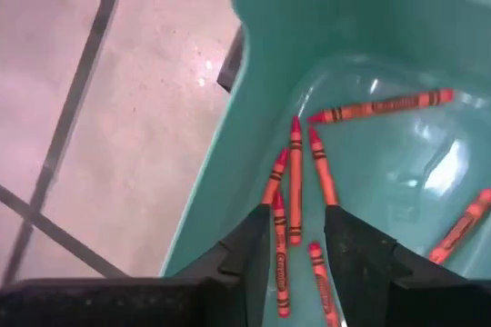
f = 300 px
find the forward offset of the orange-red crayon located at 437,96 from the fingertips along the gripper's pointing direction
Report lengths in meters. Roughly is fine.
0.10 m.
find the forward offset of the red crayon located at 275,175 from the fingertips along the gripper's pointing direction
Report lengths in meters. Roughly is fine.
0.10 m.
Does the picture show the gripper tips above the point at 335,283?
Yes.
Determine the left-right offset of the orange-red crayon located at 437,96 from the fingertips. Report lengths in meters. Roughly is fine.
Right 0.10 m.
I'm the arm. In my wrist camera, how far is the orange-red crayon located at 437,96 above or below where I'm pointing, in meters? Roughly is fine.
Up 0.03 m.
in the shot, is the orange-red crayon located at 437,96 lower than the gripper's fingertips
No.
